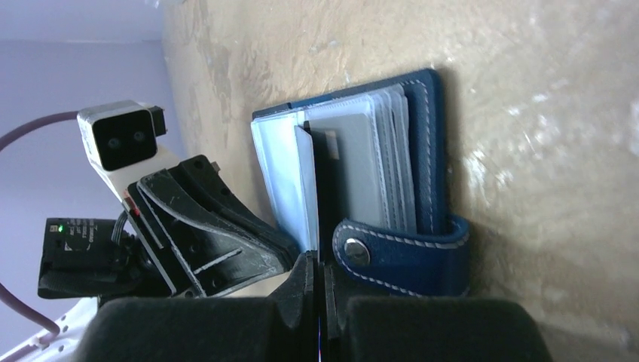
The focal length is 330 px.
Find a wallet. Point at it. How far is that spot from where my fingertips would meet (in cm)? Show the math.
Where the fingertips would meet: at (321, 243), depth ≈ 14.8 cm
Wallet: at (356, 177), depth ≈ 12.5 cm
Ahead = object depth − fingertip depth = 12.5 − 14.8 = -2.3 cm
Right of the fingertips ≈ 1.3 cm
Down from the fingertips ≈ -2.9 cm
Distance = √(ahead² + right² + down²) = √((-2.3)² + 1.3² + (-2.9)²) = 3.9 cm
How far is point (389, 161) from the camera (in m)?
0.106
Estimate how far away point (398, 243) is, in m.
0.099
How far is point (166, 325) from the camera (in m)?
0.031
